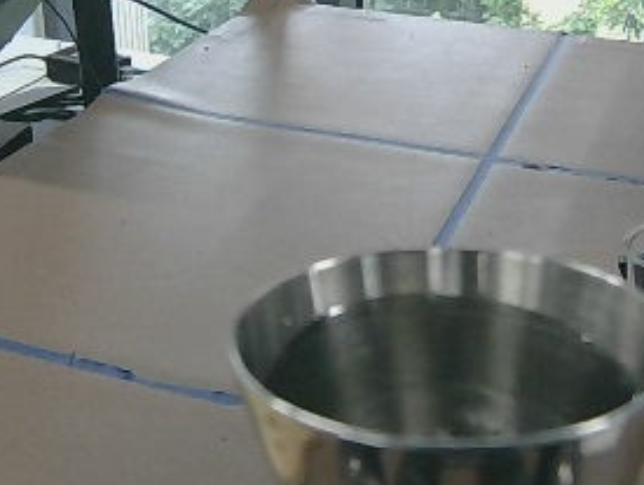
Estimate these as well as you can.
Compared with pixel (277,146), is pixel (195,289) closer to the camera? Yes
Can you tell if pixel (240,242) is more than 17 in away from the camera? Yes
How far away from the viewer does pixel (509,165) sit? Answer in inches. Round it. 38 in
